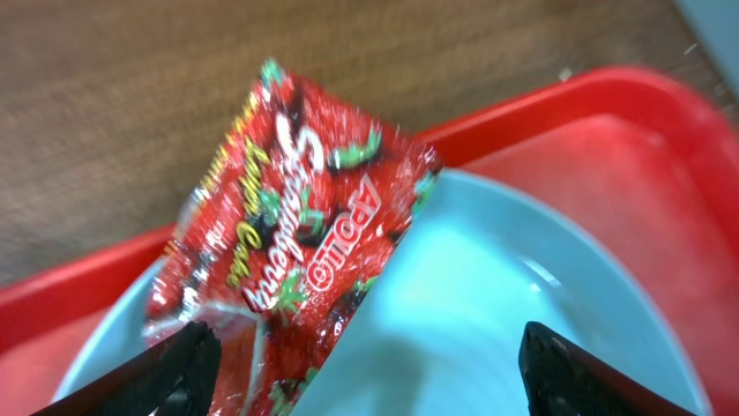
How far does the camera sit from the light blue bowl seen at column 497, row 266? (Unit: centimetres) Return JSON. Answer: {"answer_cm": 12.8}
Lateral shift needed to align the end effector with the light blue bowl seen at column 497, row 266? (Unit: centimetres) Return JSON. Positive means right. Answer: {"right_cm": 4.4}
